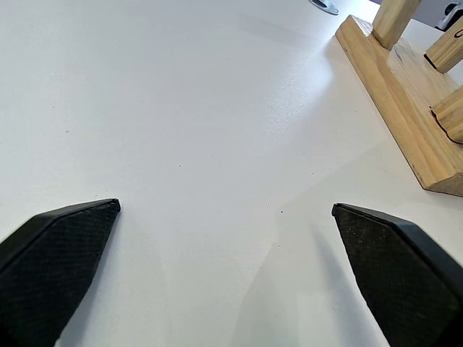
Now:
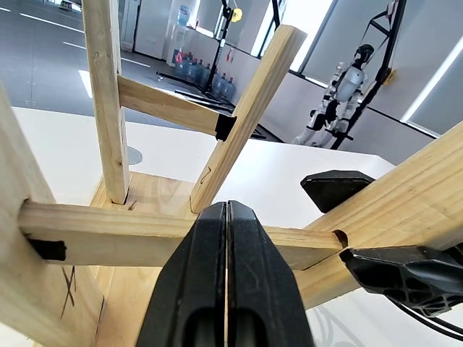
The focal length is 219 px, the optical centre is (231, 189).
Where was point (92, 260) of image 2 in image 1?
moved
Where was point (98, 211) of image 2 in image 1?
moved
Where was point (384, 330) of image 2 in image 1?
out of view
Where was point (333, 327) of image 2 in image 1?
out of view
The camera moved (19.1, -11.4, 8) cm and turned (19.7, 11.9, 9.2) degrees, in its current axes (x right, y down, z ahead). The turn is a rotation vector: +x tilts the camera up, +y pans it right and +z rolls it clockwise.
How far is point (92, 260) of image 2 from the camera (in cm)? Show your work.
Same point in image 1: it moved, so can't triangulate
Estimated depth ≈ 9.4 cm
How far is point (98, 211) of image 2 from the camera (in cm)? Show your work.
Same point in image 1: it moved, so can't triangulate
Estimated depth ≈ 8.7 cm
